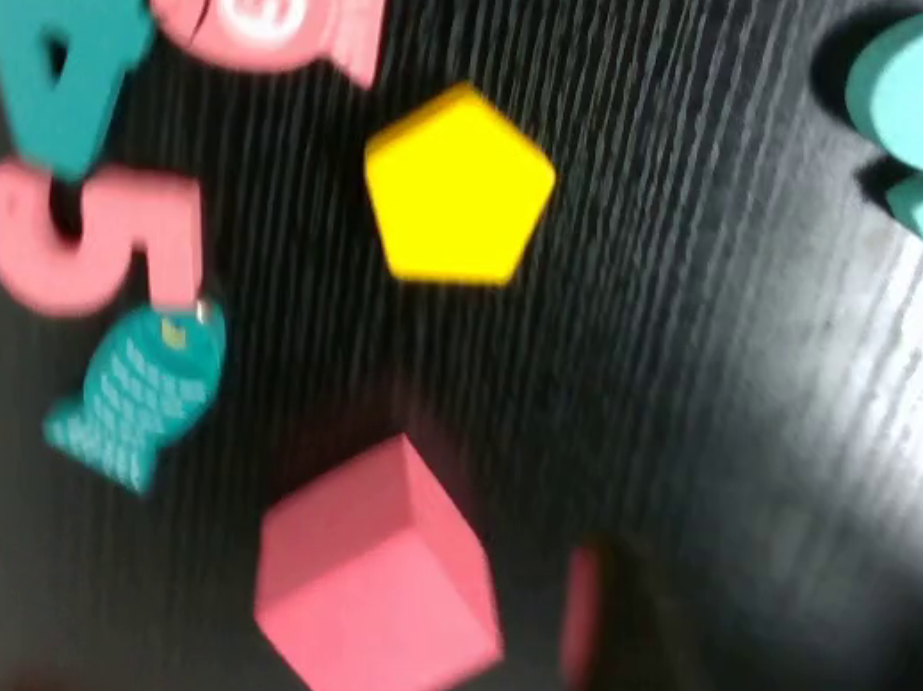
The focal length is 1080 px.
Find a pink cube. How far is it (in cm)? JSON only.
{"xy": [376, 602], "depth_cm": 21.3}
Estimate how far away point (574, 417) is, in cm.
22.4
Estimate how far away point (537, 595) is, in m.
0.24
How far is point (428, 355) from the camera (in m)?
0.22
